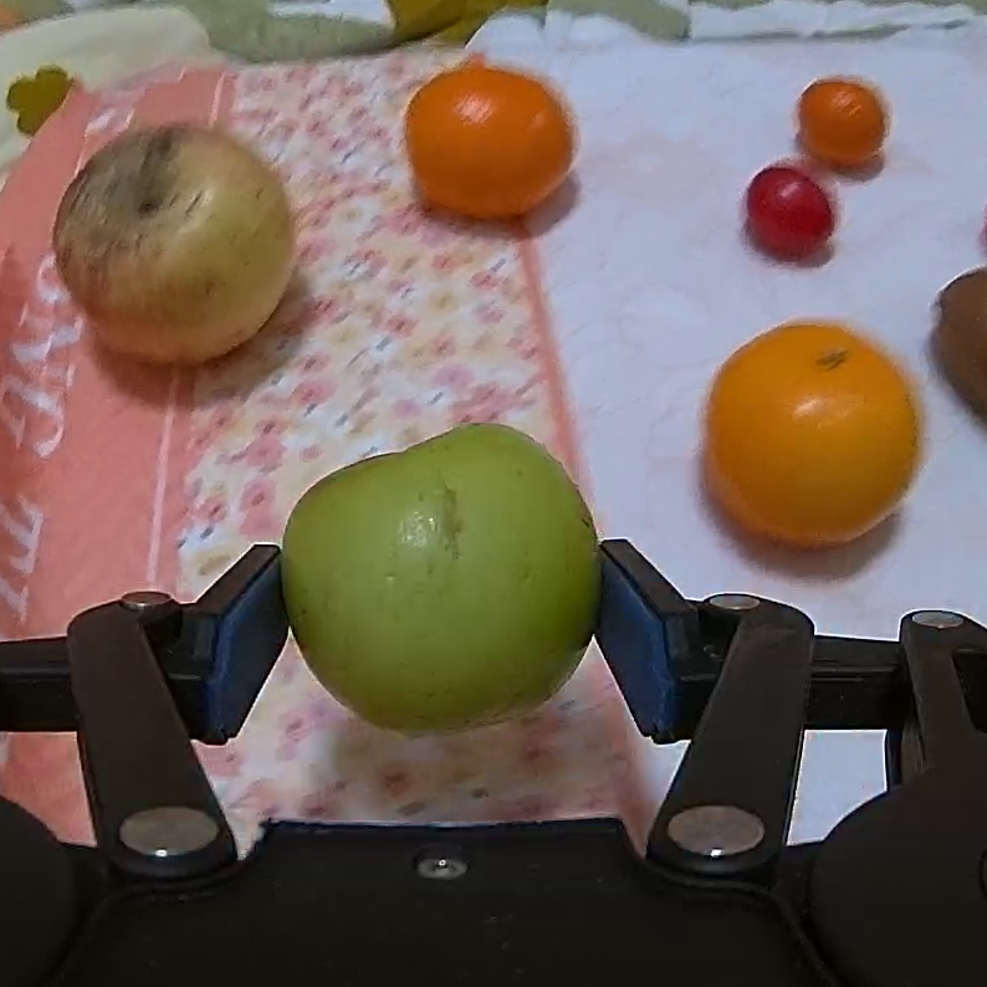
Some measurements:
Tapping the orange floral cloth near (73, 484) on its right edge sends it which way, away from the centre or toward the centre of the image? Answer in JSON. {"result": "away from the centre"}
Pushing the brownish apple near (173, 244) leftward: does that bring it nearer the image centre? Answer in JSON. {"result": "no"}
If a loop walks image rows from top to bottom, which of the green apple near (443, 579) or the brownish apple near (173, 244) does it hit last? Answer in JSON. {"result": "the green apple"}
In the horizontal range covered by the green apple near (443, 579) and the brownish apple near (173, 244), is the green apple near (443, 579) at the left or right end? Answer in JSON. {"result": "right"}
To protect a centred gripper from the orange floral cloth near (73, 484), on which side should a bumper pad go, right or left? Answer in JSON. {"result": "left"}
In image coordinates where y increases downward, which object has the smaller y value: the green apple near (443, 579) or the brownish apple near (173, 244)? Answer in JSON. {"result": "the brownish apple"}
